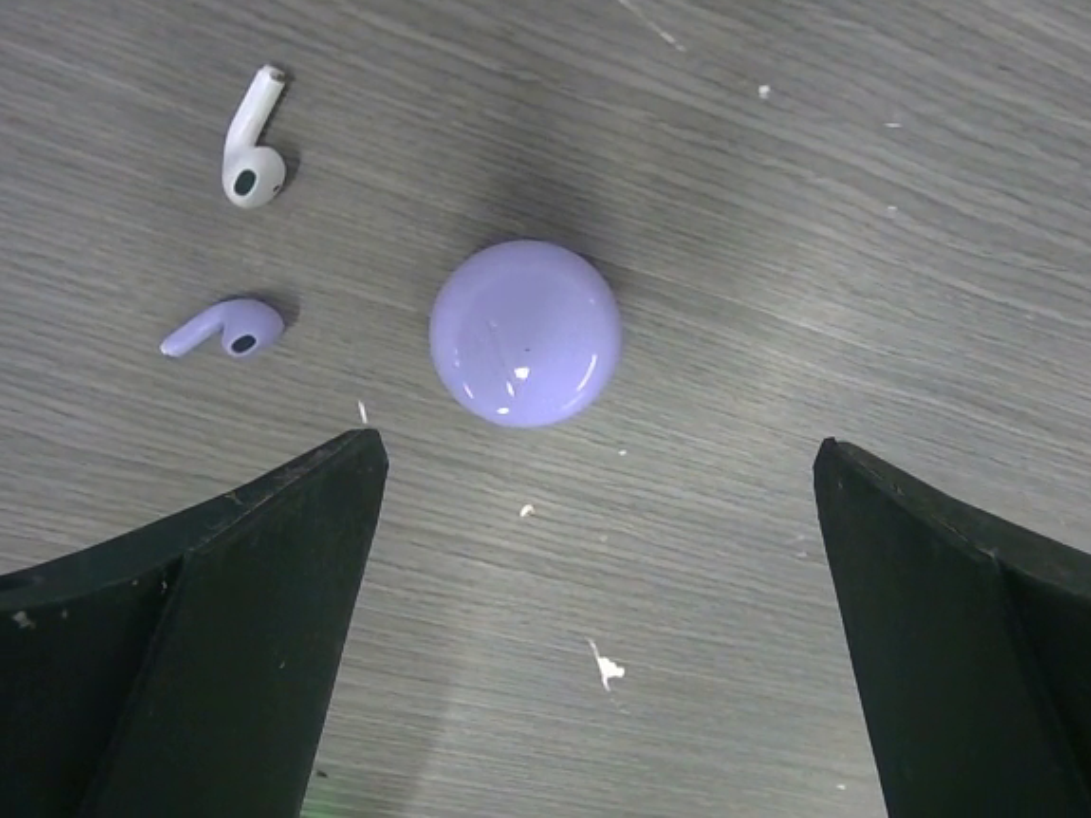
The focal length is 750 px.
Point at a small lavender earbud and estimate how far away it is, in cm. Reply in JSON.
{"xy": [247, 325], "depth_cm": 18.3}
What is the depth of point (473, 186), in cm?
18.9
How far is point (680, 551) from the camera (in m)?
0.237
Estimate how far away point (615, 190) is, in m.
0.194
